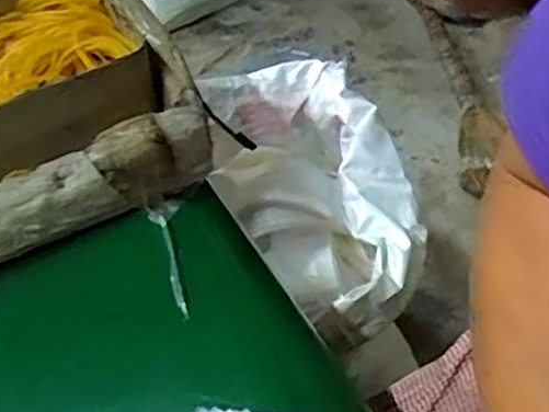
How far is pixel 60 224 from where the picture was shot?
0.383 metres

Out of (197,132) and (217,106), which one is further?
(217,106)

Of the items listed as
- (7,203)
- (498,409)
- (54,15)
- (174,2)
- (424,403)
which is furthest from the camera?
(174,2)

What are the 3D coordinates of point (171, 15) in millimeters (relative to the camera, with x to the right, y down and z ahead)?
(-219, -404, 1464)

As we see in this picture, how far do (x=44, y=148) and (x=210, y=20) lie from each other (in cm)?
119.1

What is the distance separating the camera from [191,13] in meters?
1.486

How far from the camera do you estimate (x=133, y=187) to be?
0.382 metres

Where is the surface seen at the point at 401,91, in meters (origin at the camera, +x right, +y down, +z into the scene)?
(0.257, -0.231, 1.380)

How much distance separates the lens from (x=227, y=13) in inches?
60.38

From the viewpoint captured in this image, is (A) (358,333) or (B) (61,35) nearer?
(B) (61,35)

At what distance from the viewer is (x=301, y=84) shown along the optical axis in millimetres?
757

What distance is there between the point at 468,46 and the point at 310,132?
0.725m

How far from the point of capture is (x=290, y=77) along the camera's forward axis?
0.751 meters

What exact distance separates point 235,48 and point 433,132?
18.88 inches

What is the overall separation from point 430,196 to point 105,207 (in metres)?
0.939

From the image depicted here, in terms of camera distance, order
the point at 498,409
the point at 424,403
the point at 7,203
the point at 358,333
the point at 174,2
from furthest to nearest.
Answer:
the point at 174,2, the point at 358,333, the point at 424,403, the point at 7,203, the point at 498,409

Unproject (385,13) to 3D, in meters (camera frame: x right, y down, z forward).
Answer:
(0.241, -0.419, 1.491)

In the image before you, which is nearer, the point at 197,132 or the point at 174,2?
the point at 197,132

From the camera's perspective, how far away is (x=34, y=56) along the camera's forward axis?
0.383m

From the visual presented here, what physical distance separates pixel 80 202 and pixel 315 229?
0.400m

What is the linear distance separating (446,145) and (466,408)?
0.920 m

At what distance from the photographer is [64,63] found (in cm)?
38.5

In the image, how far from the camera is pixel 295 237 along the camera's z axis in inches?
29.20
